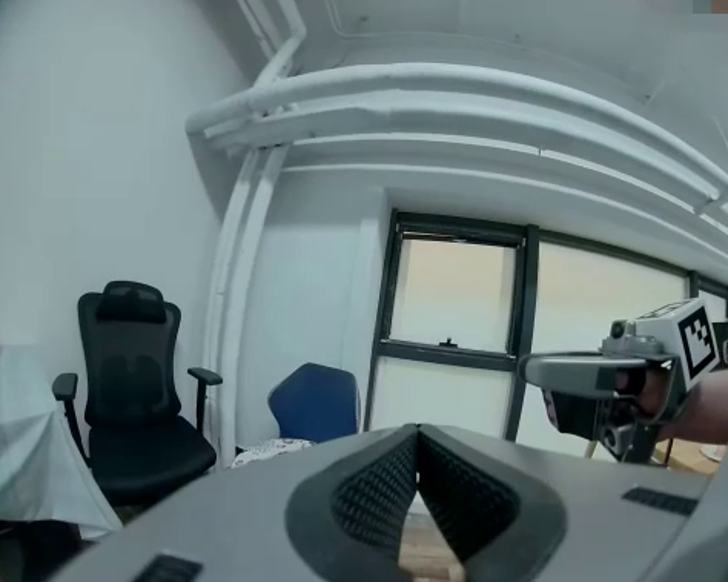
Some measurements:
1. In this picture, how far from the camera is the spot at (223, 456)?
105.9 cm
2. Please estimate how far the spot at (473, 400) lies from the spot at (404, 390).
44.4 cm
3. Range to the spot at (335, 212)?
132.8 cm
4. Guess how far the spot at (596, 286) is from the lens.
106.7 cm
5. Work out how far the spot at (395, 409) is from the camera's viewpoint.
136.5 cm
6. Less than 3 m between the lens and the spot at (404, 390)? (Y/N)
Y
